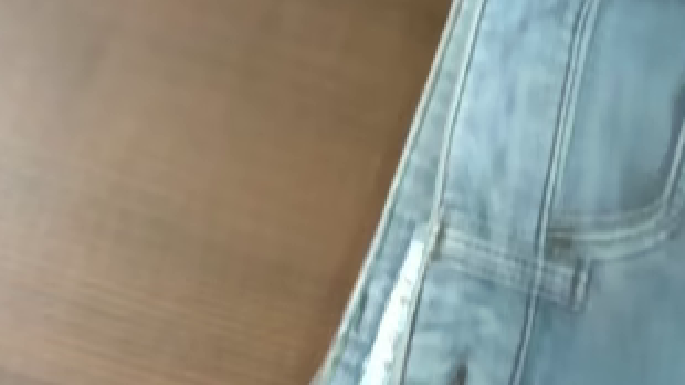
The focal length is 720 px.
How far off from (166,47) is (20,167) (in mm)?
53

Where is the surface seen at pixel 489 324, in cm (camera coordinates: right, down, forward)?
(4.7, 4.2, 22.4)

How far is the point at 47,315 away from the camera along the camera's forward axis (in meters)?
0.22

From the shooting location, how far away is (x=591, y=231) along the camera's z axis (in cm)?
23.2

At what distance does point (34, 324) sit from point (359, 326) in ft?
0.30

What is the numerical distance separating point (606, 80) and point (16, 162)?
0.18 m

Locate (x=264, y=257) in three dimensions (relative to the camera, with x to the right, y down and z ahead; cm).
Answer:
(-2.3, 2.0, 22.5)

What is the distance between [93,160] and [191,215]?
3.1 cm

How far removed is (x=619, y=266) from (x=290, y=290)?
4.30 inches

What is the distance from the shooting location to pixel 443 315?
0.22 metres

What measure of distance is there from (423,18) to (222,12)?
6.3 cm

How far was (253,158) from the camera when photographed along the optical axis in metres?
0.23

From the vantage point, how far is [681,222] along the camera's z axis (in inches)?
9.36

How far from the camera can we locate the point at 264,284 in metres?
0.22

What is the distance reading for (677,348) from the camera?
23.0cm

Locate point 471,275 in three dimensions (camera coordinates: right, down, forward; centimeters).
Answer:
(4.1, 2.6, 22.6)

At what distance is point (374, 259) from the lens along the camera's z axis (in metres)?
0.23

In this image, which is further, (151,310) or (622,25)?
(622,25)

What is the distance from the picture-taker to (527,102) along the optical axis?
0.24 metres

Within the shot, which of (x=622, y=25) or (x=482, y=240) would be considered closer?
(x=482, y=240)

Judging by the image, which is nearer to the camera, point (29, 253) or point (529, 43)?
point (29, 253)
